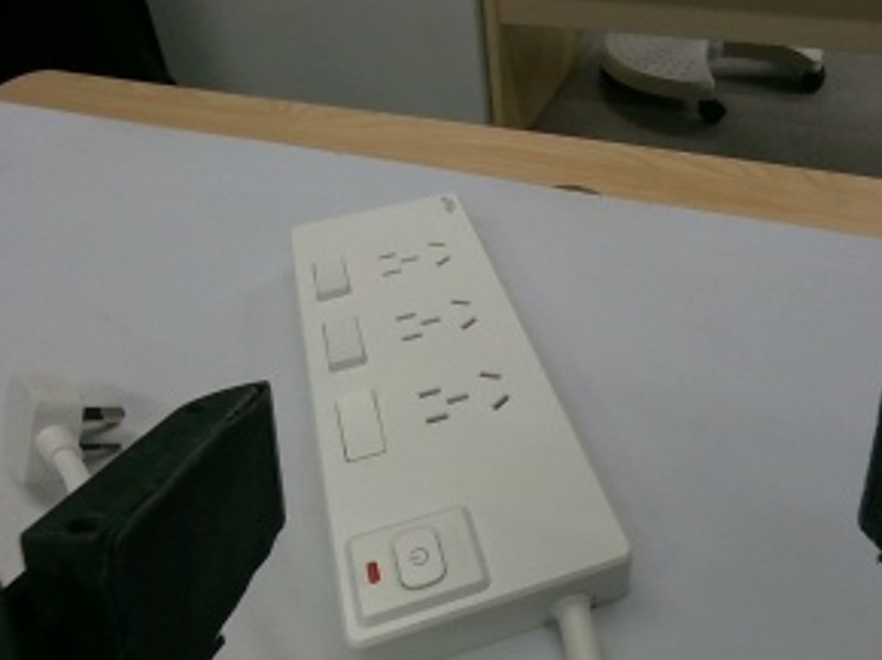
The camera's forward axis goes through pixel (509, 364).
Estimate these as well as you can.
1. Roughly where is the white power strip relative to the camera, in centimetres? Use x right, y down, z forward for the axes and give x, y, z.
(-1.0, 5.1, 20.0)
2. I need the 3D location of the plug in the camera's coordinate frame (x right, y down, z forward). What is it in centimetres?
(-16.2, 2.1, 23.3)
